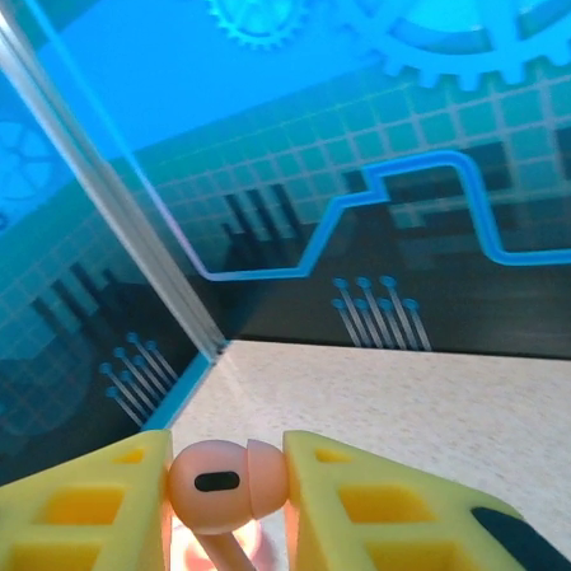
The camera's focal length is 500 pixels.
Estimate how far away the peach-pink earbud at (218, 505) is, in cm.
8.3
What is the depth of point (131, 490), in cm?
6.8
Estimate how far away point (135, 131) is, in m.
0.75
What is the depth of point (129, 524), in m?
0.06
